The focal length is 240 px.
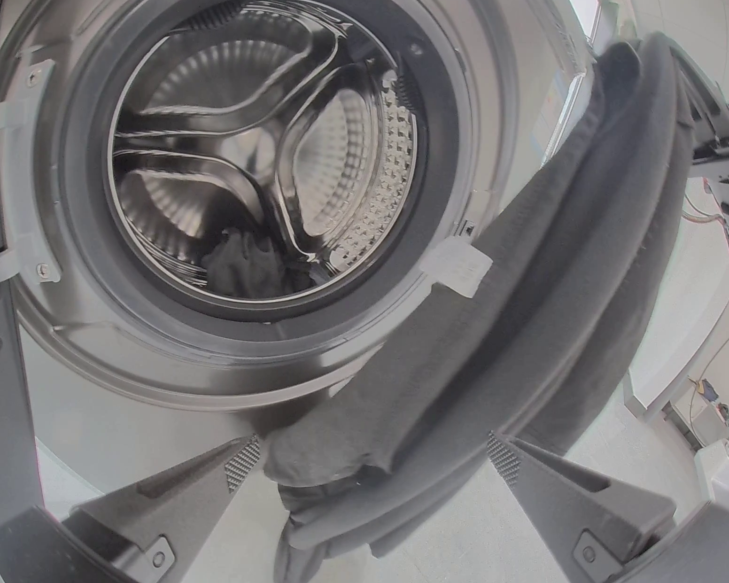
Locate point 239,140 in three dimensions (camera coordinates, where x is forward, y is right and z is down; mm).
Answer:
(325, -192, -238)

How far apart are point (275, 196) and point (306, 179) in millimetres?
72

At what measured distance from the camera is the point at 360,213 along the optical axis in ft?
1.676

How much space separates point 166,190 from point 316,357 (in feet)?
1.162

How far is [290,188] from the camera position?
42.2cm

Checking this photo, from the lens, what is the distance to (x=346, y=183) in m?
0.499

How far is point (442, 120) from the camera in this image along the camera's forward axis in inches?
7.72

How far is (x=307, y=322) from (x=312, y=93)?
37.8 centimetres

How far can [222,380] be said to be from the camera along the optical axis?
202 mm

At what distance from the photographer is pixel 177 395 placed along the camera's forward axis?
179mm

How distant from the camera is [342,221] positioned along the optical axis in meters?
0.529

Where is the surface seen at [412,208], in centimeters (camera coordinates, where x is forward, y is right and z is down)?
(28.3, 5.7, -9.9)

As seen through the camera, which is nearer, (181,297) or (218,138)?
(181,297)

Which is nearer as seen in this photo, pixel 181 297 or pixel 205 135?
pixel 181 297

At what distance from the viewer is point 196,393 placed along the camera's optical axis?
0.627 feet

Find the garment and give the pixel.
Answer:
[528, 312]

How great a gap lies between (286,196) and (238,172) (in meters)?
0.097
